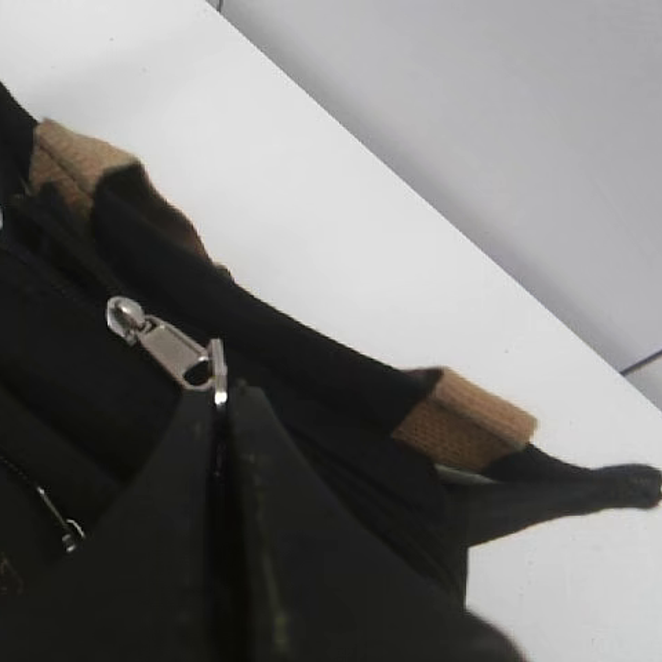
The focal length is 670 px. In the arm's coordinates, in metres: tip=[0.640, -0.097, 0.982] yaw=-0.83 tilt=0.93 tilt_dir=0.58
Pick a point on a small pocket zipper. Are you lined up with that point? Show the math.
Small pocket zipper: at (55, 517)
Spot straight below the gripper: (119, 577)
Offset right in the image: about -0.029 m
Offset up in the image: about -0.002 m
Image right, in the arm's axes = (cos(yaw), sin(yaw)) = (cos(-0.83), sin(-0.83)) = (0.675, -0.738)
Image up, in the arm's axes = (-sin(yaw), cos(yaw)) = (0.738, 0.675)
Move = offset right * image right + offset up * image up = -0.029 * (0.675, -0.738) + (-0.002) * (0.738, 0.675) = (-0.021, 0.020) m
Goal = tip + move = (0.640, -0.097) + (-0.021, 0.020) = (0.619, -0.077) m
Length of the move = sqrt((-0.021)^2 + 0.020^2) = 0.029 m
Lined up (within 0.02 m)? 0.029 >= 0.02, so no
